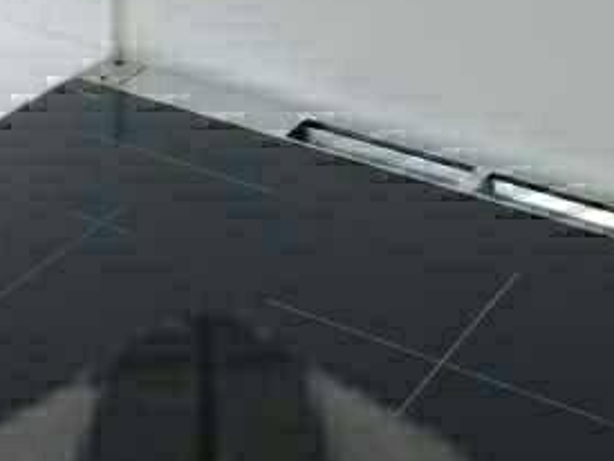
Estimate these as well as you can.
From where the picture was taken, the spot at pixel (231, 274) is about ninety centimetres away.
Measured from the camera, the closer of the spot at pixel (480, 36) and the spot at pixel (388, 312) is the spot at pixel (388, 312).
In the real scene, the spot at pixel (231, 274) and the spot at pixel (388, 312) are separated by ten centimetres, point to point.
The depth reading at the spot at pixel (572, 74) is ninety-nine centimetres.
